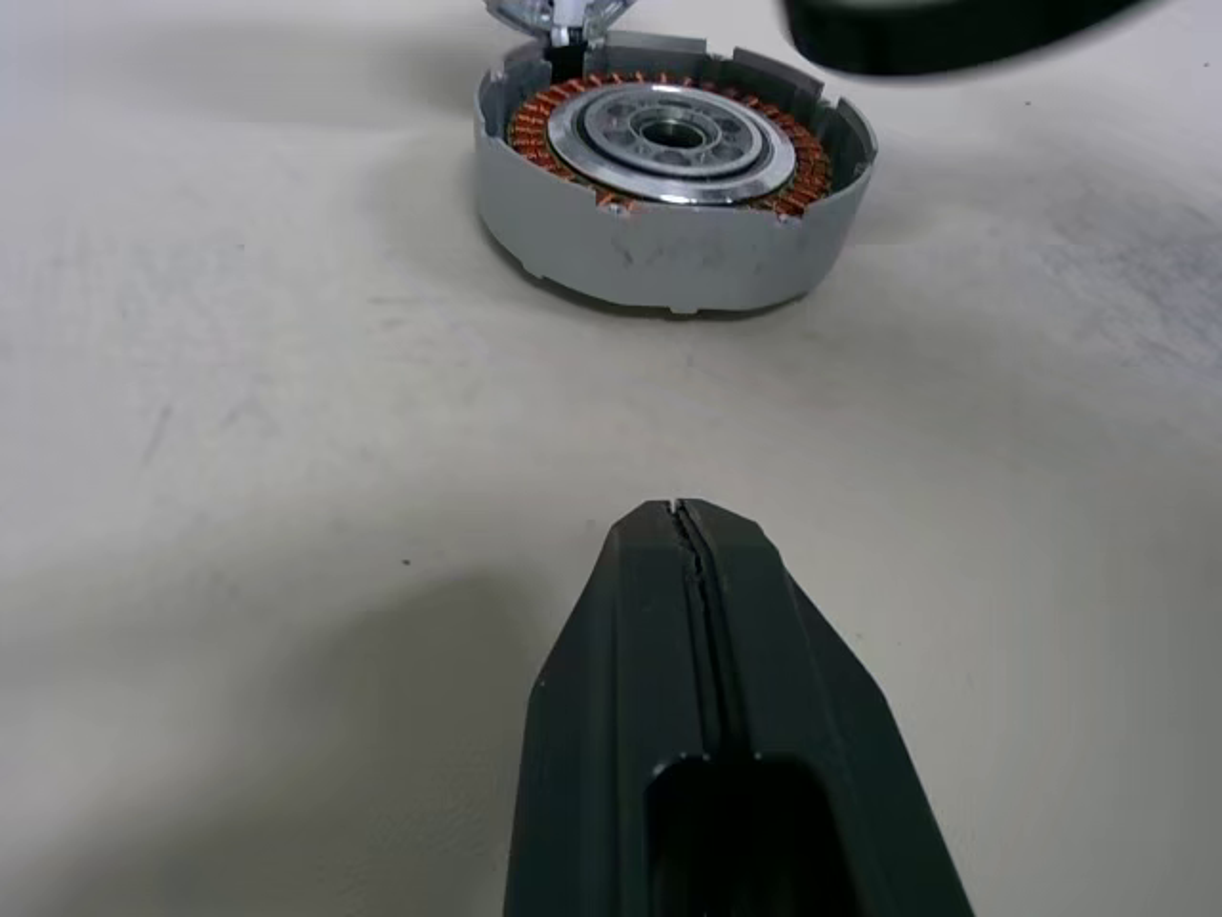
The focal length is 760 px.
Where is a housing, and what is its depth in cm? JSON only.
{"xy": [650, 256], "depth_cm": 15.8}
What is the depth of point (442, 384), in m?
0.153
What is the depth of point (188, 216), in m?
0.182
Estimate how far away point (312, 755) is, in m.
0.103
